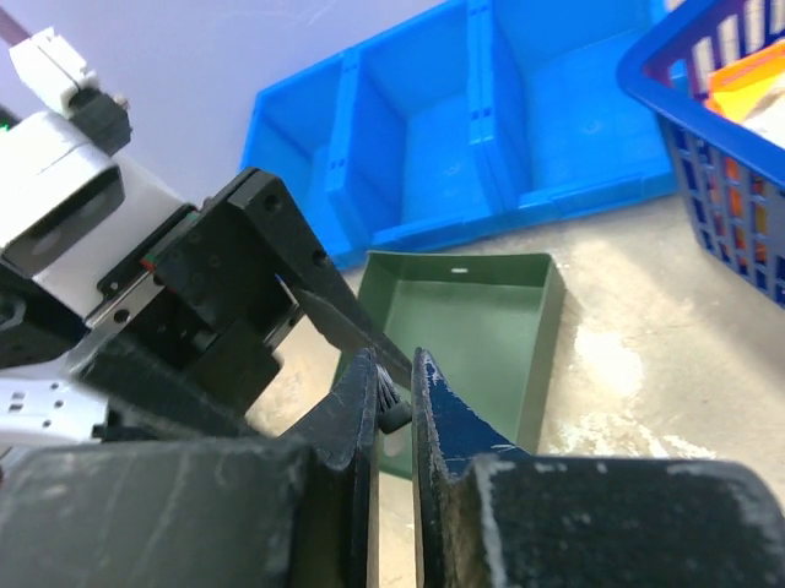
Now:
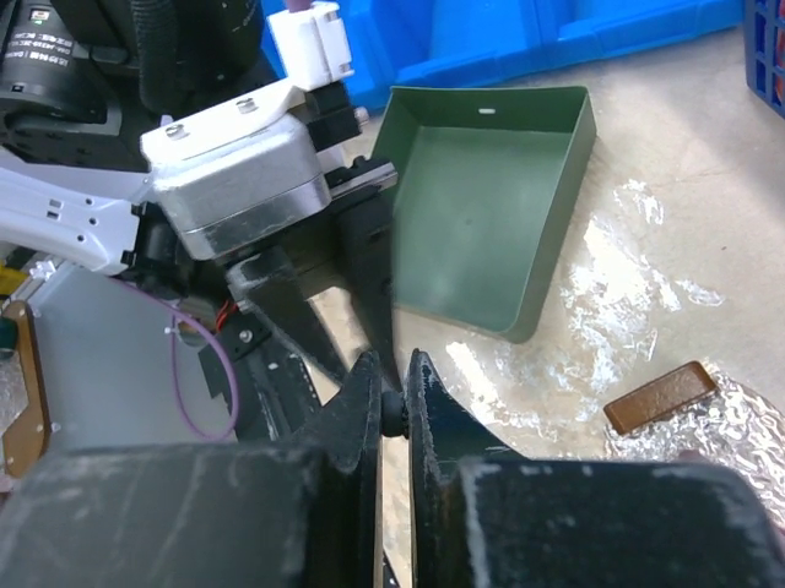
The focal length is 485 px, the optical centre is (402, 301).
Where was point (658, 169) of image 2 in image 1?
[628, 321]
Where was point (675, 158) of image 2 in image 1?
[643, 311]
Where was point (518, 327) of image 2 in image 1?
hidden
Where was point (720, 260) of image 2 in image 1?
[704, 414]
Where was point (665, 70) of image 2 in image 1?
[621, 227]
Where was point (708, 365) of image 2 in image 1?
hidden
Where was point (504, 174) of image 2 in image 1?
[482, 327]
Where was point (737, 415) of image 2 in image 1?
out of view
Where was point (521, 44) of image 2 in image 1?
[486, 211]
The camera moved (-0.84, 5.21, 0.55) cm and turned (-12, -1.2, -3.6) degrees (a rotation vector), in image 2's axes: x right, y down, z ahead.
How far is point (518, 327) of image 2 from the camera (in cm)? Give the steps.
Same point in image 1: hidden, so can't triangulate
Depth ≈ 36.0 cm
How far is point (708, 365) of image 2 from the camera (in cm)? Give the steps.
Same point in image 1: hidden, so can't triangulate
Depth ≈ 33.4 cm
